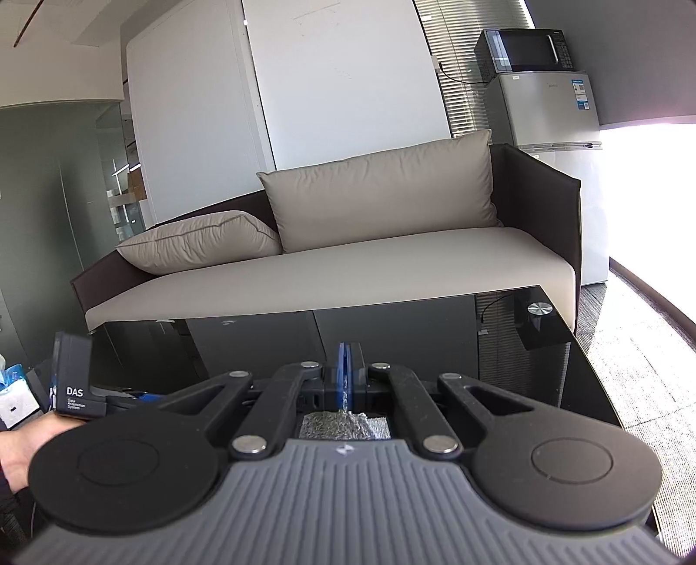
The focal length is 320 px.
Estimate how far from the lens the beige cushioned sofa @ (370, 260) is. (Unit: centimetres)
Around 92.9 cm.

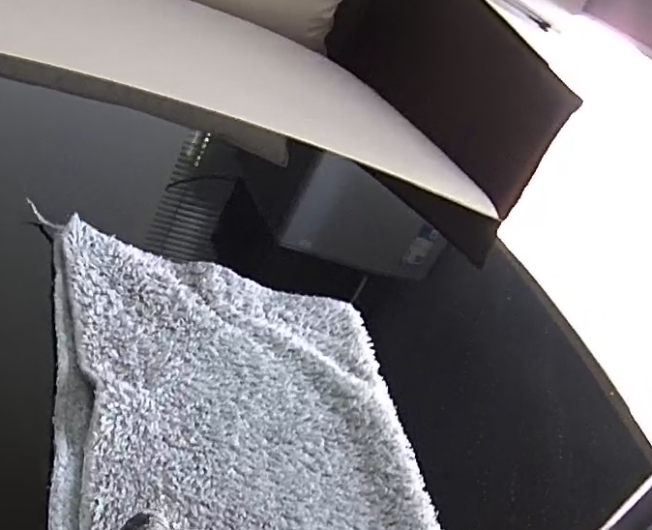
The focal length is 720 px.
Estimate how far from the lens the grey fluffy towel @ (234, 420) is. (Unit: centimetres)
Around 27.5 cm.

